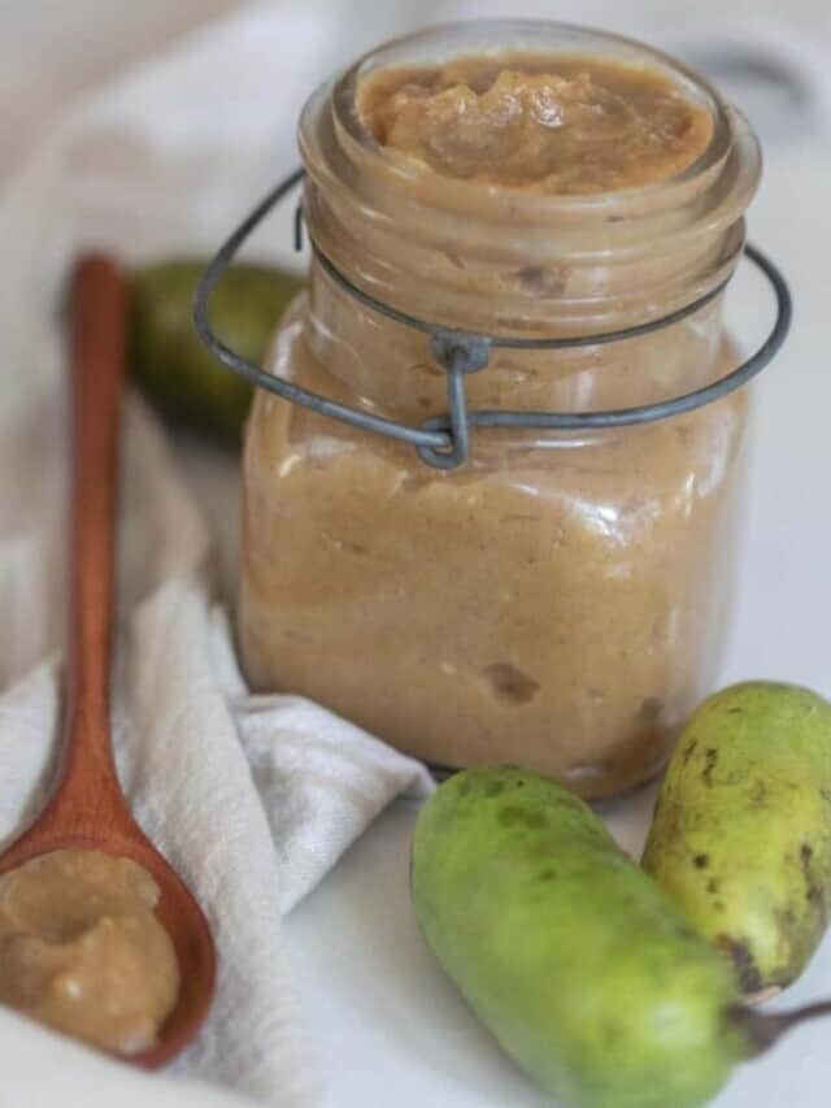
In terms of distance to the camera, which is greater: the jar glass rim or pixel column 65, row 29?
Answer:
pixel column 65, row 29
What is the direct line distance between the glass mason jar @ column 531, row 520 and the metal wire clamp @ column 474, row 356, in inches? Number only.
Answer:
1.2
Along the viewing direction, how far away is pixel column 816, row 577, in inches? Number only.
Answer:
20.2
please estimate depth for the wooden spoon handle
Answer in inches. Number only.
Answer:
19.7
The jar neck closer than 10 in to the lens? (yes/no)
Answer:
no
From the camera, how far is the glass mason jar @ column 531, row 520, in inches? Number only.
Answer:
16.9
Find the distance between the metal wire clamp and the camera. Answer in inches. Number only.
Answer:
16.4
